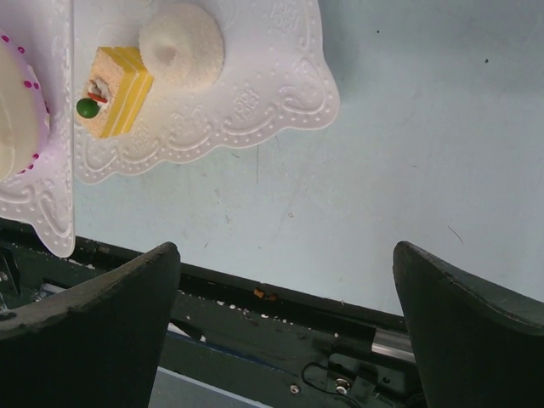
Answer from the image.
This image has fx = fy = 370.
**Estimate depth: the yellow cake at pixel column 121, row 80.**
around 0.252 m

**Give me the longest visible dimension of the yellow cake at pixel column 121, row 80.**
around 0.072 m

**What distance separates the small white round cake at pixel column 181, row 38 from the camera?**
around 0.233 m

